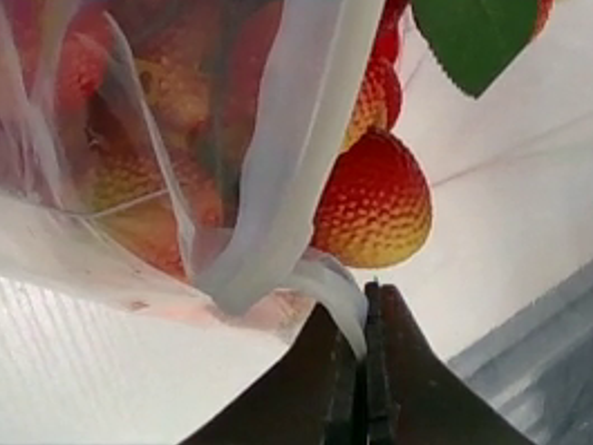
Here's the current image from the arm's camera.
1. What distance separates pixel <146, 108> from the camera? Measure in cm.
20.9
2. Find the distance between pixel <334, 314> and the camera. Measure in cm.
12.4
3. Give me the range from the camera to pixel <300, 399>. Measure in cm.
9.5
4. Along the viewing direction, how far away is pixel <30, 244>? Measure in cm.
32.0
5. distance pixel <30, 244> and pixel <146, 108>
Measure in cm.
13.0
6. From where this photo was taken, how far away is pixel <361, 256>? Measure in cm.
21.0
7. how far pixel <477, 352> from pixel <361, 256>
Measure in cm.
30.2
